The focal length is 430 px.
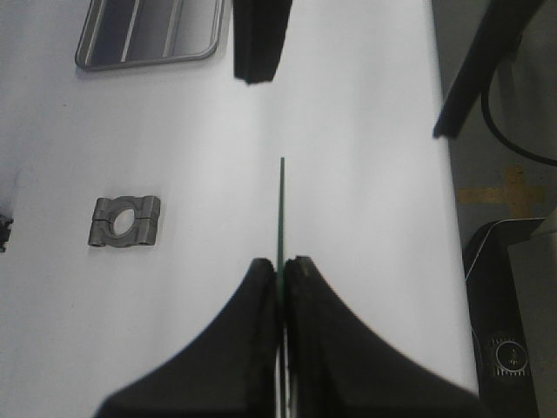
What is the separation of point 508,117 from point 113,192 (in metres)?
1.00

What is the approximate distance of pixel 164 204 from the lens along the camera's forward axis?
1.119ft

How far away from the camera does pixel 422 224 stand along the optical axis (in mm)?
287

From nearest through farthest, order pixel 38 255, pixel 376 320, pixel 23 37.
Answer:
1. pixel 376 320
2. pixel 38 255
3. pixel 23 37

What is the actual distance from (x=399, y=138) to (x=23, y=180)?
0.33 meters

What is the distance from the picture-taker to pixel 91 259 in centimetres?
33.7

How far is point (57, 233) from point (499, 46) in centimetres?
34.9

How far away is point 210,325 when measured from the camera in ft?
0.28

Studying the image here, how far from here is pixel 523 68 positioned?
42.71 inches

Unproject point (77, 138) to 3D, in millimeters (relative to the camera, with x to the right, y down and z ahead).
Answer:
(-182, -46, 389)

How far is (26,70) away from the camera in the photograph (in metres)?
0.44

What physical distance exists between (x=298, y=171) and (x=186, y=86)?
0.454 ft

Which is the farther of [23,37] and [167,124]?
[23,37]

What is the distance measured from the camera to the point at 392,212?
0.29 meters

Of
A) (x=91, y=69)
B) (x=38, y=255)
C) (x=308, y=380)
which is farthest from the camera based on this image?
(x=91, y=69)

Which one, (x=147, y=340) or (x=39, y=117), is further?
(x=39, y=117)

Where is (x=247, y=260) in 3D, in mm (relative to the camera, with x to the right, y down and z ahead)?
(-23, 51, 306)

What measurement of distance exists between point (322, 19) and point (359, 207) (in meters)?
0.18

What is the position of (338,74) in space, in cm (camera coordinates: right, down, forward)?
(4.8, -9.4, 35.0)

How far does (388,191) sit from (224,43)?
0.21 metres

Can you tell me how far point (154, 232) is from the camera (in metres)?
0.33

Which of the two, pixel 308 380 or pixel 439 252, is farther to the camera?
pixel 439 252

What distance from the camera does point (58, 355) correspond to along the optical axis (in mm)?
313
